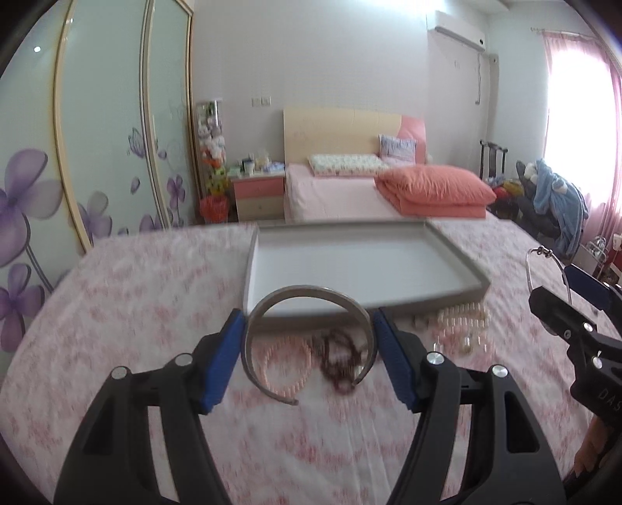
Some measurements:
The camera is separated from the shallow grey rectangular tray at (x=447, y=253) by 0.36 metres.
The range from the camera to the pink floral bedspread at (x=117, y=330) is 0.22 metres.
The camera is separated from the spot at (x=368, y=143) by 2.10 metres.
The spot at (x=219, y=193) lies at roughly 2.02 metres from the camera.
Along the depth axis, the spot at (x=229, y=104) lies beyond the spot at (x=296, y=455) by 1.66 metres.
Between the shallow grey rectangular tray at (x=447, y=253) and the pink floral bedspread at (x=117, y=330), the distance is 0.52 metres.
